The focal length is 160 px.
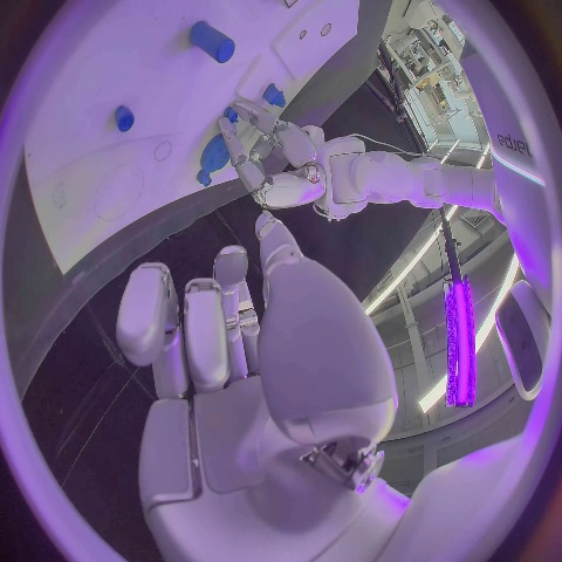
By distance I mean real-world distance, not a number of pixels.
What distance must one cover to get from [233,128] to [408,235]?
124.2cm

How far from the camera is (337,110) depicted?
0.525 meters

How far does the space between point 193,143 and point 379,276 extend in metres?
1.228

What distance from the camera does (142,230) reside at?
204 mm

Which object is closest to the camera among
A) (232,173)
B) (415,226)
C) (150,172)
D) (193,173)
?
(150,172)

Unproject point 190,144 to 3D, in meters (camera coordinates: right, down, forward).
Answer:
(-0.116, -0.147, 0.164)

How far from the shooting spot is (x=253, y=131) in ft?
0.851

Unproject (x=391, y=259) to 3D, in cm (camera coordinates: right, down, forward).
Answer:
(84.2, -12.2, 96.7)

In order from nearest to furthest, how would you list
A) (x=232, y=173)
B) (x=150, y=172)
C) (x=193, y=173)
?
(x=150, y=172) < (x=193, y=173) < (x=232, y=173)

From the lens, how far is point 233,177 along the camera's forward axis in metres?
0.371

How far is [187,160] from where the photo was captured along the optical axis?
0.608 ft

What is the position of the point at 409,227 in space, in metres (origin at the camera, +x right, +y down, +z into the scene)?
(0.946, -0.300, 0.863)

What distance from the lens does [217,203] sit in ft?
1.392

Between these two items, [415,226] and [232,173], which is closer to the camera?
[232,173]

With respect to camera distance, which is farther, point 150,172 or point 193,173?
point 193,173

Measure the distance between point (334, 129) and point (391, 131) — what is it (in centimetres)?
28.1

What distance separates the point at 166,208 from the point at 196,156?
9.7 centimetres

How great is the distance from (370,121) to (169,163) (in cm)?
80.8

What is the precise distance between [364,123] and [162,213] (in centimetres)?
82.2

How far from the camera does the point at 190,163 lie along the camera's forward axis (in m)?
0.194

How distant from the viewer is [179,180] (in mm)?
203

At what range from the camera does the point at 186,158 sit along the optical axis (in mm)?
179
